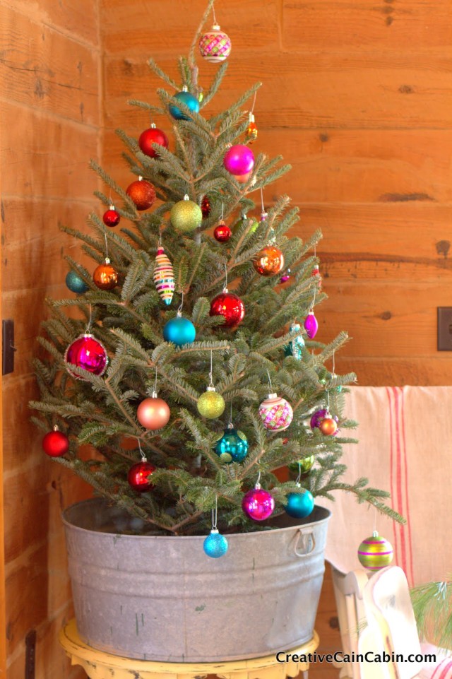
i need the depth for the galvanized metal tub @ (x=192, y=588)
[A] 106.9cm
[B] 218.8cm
[B]
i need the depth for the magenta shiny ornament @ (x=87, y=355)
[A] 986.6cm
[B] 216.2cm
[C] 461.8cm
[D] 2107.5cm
[B]
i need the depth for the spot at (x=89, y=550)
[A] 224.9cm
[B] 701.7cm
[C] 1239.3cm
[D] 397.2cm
[A]
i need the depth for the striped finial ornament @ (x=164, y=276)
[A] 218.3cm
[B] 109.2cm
[A]
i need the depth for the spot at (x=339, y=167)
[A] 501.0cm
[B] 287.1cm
[B]
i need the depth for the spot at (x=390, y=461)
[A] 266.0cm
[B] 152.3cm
[A]
